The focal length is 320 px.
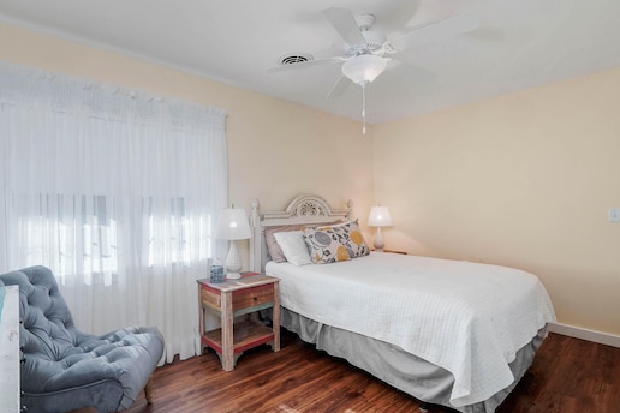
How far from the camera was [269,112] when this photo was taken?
336 centimetres

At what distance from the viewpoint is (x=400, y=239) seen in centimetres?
444

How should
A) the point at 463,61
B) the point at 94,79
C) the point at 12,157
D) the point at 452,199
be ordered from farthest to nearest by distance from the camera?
the point at 452,199 → the point at 463,61 → the point at 94,79 → the point at 12,157

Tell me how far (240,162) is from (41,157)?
1.57 meters

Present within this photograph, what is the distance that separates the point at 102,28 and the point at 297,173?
220 cm

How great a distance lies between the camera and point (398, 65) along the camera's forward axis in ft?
9.03

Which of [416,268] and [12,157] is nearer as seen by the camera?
[12,157]

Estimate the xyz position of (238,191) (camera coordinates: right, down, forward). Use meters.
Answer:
(-0.72, -0.15, 3.07)

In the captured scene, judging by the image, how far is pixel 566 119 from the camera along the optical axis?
3183 millimetres

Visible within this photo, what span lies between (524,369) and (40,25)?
3989mm

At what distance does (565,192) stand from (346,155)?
2301 millimetres

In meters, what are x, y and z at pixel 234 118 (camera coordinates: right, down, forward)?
(-0.75, -0.87, 3.05)

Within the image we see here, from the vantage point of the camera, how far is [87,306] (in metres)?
2.15

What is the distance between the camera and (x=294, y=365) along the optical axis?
2.50 m

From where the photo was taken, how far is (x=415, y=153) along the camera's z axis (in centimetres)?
427

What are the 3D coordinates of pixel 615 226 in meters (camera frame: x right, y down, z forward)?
(2.67, 0.17, 2.99)

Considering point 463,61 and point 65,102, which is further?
point 463,61

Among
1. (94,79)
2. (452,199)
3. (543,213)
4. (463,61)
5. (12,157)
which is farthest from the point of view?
(452,199)

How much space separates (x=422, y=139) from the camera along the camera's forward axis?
4.19 meters

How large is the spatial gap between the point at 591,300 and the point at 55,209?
4514 millimetres

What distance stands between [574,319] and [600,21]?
2584 mm

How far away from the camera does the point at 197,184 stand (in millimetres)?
2725

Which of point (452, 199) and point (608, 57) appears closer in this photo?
point (608, 57)
